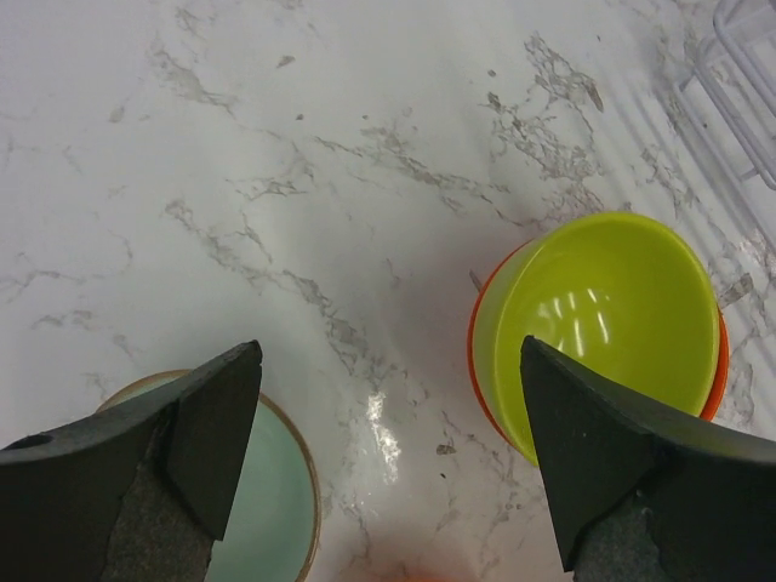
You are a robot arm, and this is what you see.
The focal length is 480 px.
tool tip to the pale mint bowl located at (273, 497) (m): 0.153
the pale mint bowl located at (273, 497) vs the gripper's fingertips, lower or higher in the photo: lower
